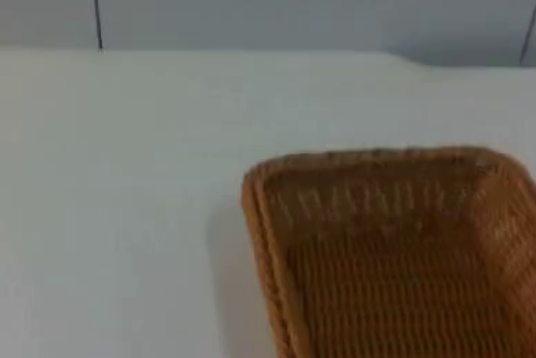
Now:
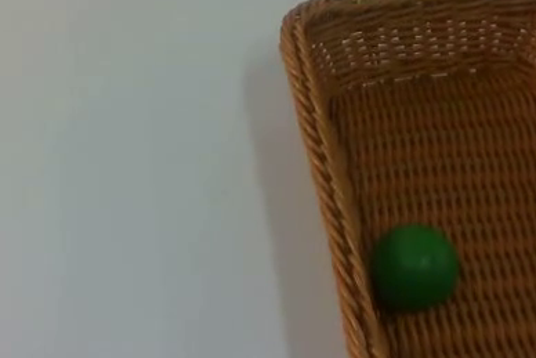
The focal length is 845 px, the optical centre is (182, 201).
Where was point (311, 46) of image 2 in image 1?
[270, 201]
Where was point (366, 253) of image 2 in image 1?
out of view
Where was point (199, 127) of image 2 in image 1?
[165, 270]
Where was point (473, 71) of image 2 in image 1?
[419, 227]
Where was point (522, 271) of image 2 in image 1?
out of view
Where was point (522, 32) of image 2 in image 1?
[464, 195]
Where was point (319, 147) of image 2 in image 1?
[276, 294]
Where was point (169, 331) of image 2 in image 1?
out of view
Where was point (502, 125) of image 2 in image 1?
[446, 277]
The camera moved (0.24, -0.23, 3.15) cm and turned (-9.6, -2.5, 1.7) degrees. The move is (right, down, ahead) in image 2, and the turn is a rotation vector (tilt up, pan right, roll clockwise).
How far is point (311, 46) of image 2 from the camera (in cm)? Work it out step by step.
Same point in image 1: (270, 201)
Lens distortion: small
With the camera's turn undone = (270, 201) rotated by (9.6, 2.5, -1.7) degrees = (307, 54)
Parallax in y = 54 - 46 = 8 px, too small to triangulate
Depth by eye ≈ 54.3 cm
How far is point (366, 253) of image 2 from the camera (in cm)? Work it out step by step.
Same point in image 1: out of view, so can't triangulate
Depth by eye ≈ 48.1 cm
